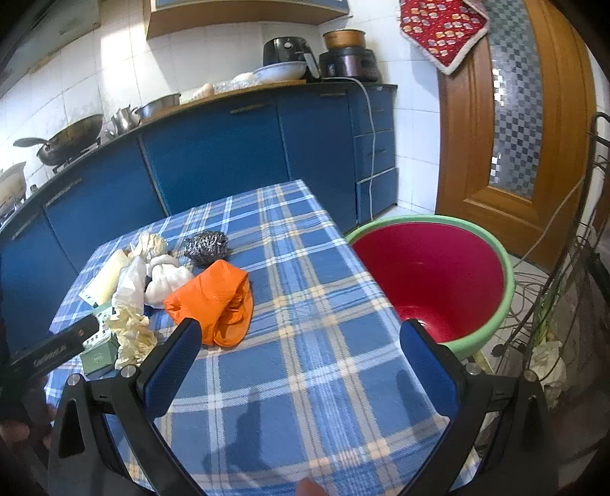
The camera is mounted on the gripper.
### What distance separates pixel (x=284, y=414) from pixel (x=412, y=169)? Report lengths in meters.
1.419

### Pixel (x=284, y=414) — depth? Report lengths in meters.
0.135

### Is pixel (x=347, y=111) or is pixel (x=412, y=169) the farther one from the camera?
pixel (x=412, y=169)

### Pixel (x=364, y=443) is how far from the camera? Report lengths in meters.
0.108

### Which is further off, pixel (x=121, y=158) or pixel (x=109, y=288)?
pixel (x=121, y=158)

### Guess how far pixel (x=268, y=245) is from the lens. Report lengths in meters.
0.307

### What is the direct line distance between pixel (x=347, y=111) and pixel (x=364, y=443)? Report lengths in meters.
1.111

